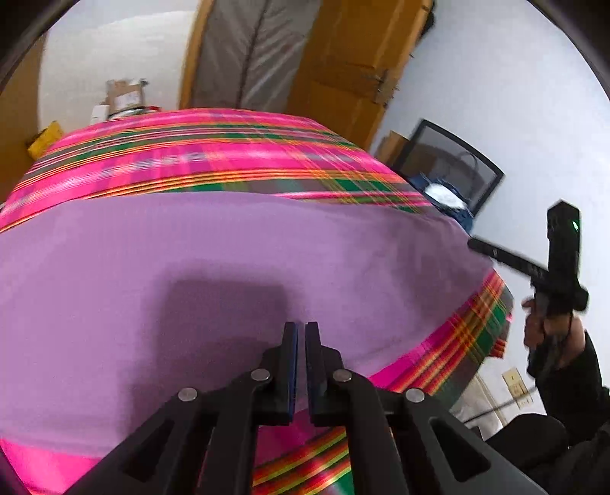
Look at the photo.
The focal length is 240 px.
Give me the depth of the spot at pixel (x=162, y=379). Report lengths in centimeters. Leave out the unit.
9.6
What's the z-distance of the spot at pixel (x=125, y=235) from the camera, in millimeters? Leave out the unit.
138
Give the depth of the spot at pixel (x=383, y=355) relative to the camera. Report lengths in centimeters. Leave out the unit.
14.7
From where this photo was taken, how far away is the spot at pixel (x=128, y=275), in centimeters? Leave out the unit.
12.3
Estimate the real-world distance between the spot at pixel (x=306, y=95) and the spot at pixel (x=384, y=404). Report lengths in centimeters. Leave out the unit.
166.8
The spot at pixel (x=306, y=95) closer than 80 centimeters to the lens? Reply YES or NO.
NO
